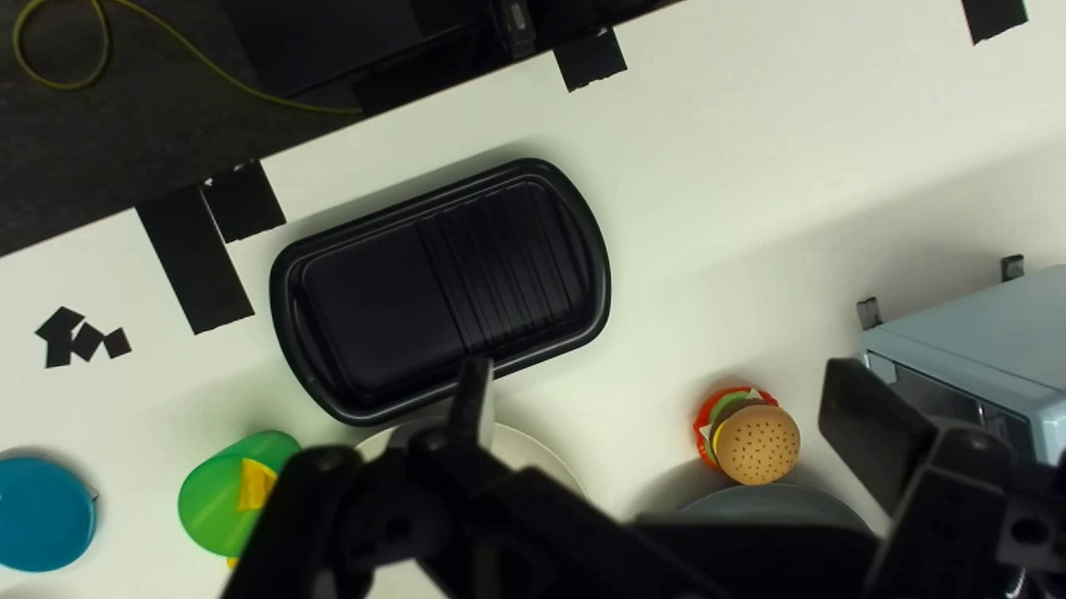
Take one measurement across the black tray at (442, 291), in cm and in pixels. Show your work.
Actual span ≈ 25.7 cm
Edge pixels: (284, 354), (600, 233)
Apparent span = √((600 - 284)² + (354 - 233)²) = 338 px
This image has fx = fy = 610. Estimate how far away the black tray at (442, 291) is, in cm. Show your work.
Distance = focal length · actual span / apparent span = 610 · 25.7 / 338 = 46.4 cm
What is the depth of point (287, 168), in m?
0.468
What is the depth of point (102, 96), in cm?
119.1
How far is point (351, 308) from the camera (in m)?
0.485
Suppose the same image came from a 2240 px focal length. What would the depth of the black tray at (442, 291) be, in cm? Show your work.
Distance = focal length · actual span / apparent span = 2240 · 25.7 / 338 = 170.3 cm
